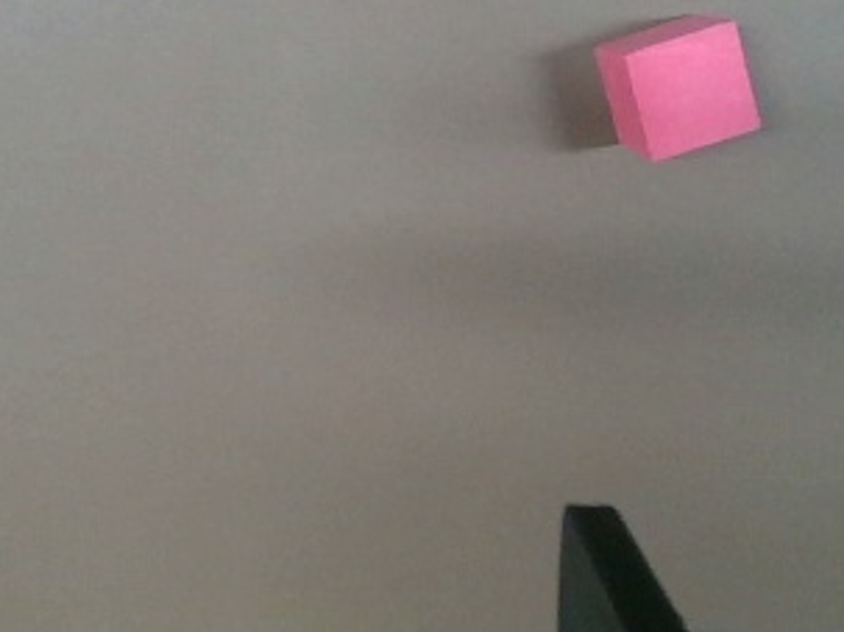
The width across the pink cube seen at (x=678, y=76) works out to 7.1 cm.
